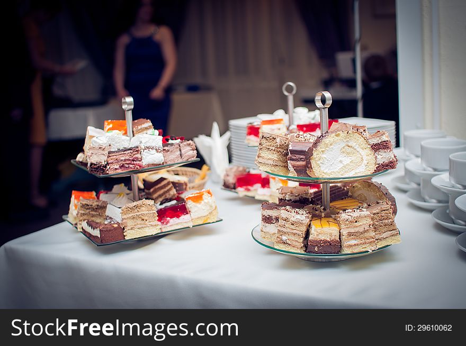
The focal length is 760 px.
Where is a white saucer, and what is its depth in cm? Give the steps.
Pixel: (420, 169)
Edges: (405, 163), (447, 172)
Size in pixels = sqrt((447 - 405)^2 + (172 - 163)^2) = 43 px
Real size: about 7.1 cm
Depth = focal length * real size / size in pixels = 760 * 7.1 / 43 = 125.5 cm
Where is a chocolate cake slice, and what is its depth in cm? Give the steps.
Pixel: (103, 231)
Edges: (82, 228), (124, 235)
Size in pixels = sqrt((124 - 82)^2 + (235 - 228)^2) = 43 px
Real size: about 6.2 cm
Depth = focal length * real size / size in pixels = 760 * 6.2 / 43 = 109.6 cm
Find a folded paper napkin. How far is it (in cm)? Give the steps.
Pixel: (214, 151)
Edges: (212, 123), (218, 182)
Size in pixels = sqrt((218 - 212)^2 + (182 - 123)^2) = 59 px
Real size: about 12.0 cm
Depth = focal length * real size / size in pixels = 760 * 12.0 / 59 = 154.6 cm
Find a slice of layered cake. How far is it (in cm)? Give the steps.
Pixel: (340, 155)
Edges: (306, 158), (373, 153)
Size in pixels = sqrt((373 - 306)^2 + (158 - 153)^2) = 67 px
Real size: about 9.0 cm
Depth = focal length * real size / size in pixels = 760 * 9.0 / 67 = 102.1 cm
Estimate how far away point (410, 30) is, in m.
1.664
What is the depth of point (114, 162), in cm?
112.1
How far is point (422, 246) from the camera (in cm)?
108.8
